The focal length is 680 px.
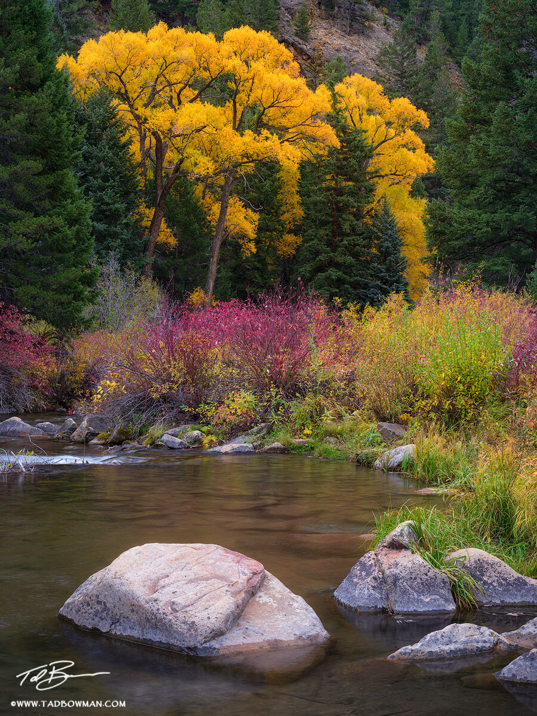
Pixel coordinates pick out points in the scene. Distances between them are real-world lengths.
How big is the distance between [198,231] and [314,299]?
2270 centimetres

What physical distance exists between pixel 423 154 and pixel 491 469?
39.1 meters

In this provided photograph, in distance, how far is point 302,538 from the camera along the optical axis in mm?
6688

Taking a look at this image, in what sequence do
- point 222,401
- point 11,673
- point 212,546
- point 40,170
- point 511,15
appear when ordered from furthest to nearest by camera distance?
point 511,15, point 40,170, point 222,401, point 212,546, point 11,673

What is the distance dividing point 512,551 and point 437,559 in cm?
98

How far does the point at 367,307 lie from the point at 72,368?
28.9 ft

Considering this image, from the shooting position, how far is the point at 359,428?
499 inches

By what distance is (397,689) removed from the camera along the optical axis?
3.67m

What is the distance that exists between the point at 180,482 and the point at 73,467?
237 cm

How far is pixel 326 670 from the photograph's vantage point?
3.91m

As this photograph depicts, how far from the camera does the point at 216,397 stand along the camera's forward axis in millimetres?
14398

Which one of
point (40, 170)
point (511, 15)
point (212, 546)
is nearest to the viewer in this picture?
point (212, 546)

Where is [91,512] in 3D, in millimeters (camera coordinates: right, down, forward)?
(-2010, 1752, 7781)

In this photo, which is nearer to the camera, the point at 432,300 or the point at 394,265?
the point at 432,300

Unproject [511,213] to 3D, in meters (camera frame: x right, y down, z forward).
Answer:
(10.01, -5.96, 28.20)

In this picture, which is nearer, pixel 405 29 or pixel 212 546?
pixel 212 546

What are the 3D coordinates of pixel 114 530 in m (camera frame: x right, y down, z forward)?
(-1.57, 1.75, 6.95)

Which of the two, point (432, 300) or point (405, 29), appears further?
point (405, 29)

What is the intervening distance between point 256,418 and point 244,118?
30717mm

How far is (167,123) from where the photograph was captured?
1225 inches

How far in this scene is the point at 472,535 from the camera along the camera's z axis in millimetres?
5965

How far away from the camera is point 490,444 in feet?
31.7

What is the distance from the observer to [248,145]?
3192cm
